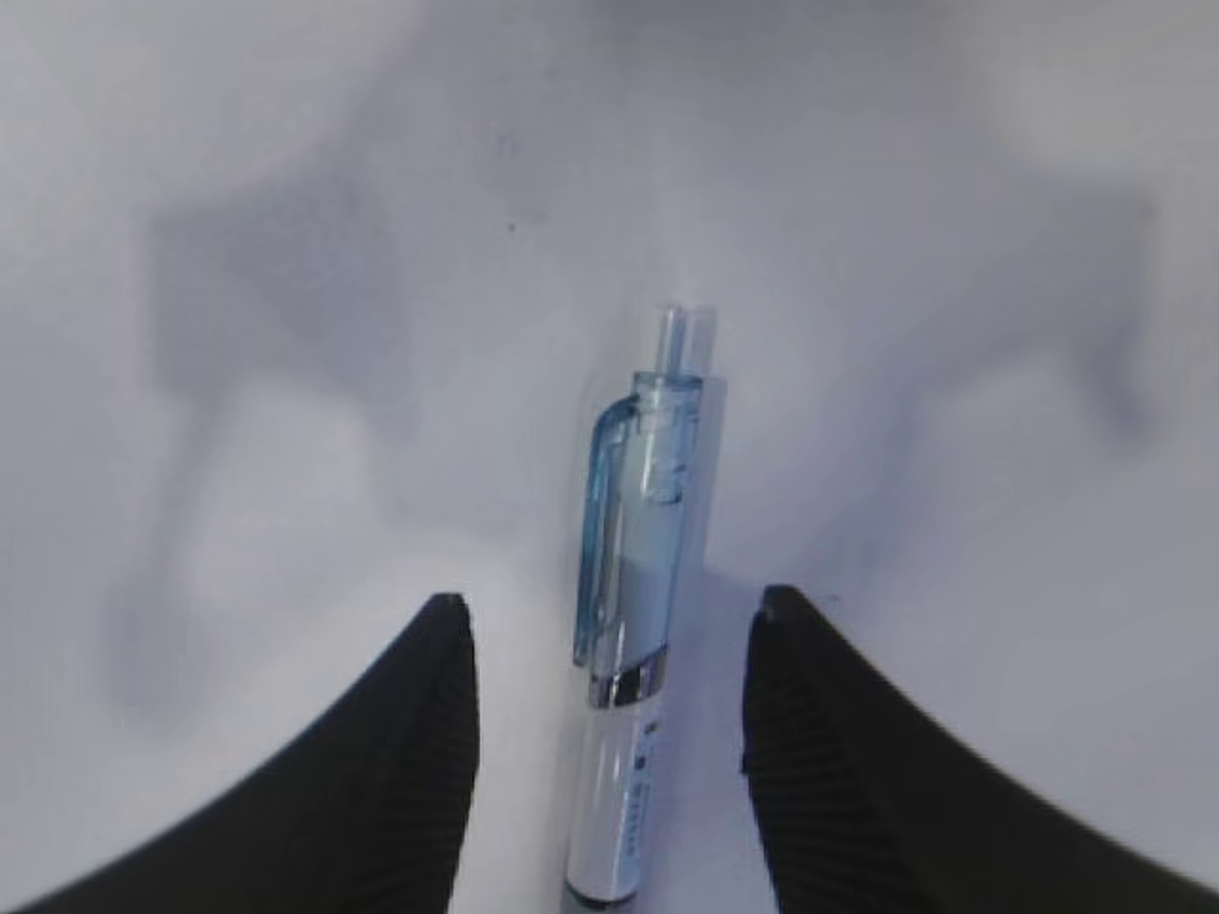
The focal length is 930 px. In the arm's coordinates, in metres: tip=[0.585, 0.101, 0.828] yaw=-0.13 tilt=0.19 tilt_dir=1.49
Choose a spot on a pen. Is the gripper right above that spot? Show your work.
Pen: pixel (635, 650)
Going straight down, the gripper lands at: (603, 550)
Error right in the image: about 0.005 m
Error up in the image: about -0.015 m
Image right, in the arm's axes = (cos(yaw), sin(yaw)) = (cos(-0.13), sin(-0.13)) = (0.992, -0.130)
Image up, in the arm's axes = (-sin(yaw), cos(yaw)) = (0.130, 0.992)
Move = error right * image right + error up * image up = 0.005 * (0.992, -0.130) + (-0.015) * (0.130, 0.992) = (0.003, -0.016) m
Goal = tip + move = (0.585, 0.101) + (0.003, -0.016) = (0.588, 0.085) m
Distance to move = sqrt(0.003^2 + (-0.016)^2) = 0.016 m
Lined up (within 0.02 m)? 0.016 < 0.02, so yes
